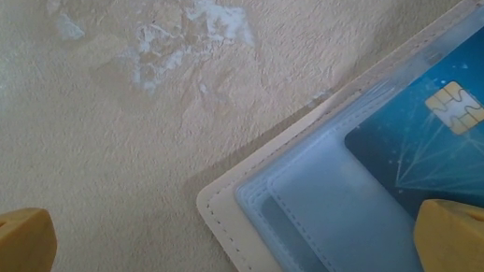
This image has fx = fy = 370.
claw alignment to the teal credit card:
Right 56 mm; up 19 mm.
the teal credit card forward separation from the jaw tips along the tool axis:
8 mm.
